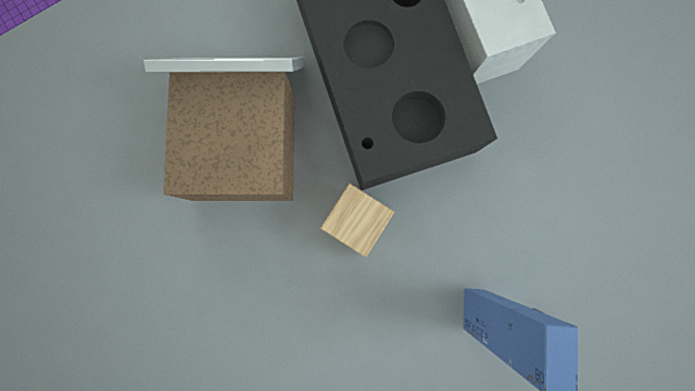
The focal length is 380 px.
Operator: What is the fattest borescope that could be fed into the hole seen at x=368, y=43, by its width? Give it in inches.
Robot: 1.8
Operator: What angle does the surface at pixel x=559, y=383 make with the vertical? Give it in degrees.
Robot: 90
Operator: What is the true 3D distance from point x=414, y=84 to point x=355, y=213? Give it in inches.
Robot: 4.9
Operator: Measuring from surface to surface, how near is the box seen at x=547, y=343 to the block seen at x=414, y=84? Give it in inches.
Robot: 4.8
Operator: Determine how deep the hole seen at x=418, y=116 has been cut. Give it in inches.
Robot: 0.7
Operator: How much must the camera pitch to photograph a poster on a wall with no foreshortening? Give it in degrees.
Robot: 84
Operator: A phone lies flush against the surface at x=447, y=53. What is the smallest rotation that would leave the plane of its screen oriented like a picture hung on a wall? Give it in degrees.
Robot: 90
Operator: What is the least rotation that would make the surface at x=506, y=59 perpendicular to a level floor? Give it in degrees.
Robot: 0
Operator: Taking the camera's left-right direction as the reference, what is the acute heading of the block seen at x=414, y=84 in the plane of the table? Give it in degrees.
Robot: 72
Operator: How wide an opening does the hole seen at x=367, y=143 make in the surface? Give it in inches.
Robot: 0.4
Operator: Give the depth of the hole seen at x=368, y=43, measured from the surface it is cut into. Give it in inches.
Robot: 0.3
